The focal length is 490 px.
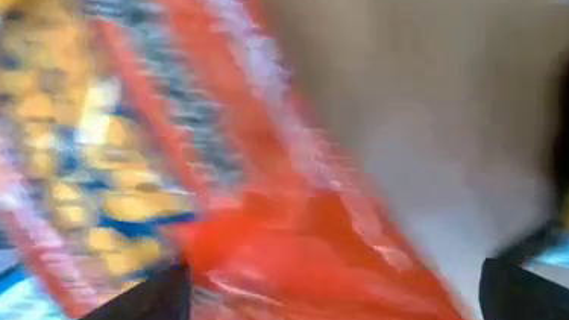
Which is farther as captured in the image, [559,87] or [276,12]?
[276,12]

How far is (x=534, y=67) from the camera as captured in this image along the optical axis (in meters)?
0.097

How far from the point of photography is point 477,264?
0.120m

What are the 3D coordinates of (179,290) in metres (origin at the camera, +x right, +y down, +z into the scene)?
(-0.019, 0.024, 0.090)

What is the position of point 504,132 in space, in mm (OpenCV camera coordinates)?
(46, -6, 105)

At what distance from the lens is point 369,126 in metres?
0.119

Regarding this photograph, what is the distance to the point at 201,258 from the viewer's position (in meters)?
0.113

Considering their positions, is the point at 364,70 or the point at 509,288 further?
the point at 364,70

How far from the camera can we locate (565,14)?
0.091 meters

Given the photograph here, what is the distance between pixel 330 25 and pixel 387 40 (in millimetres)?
14

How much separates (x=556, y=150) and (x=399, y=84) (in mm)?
35

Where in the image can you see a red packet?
(307, 316)

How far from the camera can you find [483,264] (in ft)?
0.355

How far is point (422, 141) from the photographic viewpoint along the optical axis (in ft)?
0.376

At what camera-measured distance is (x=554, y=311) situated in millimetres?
80

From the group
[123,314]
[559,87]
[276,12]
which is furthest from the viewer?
[276,12]

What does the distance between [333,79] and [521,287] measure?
61 mm
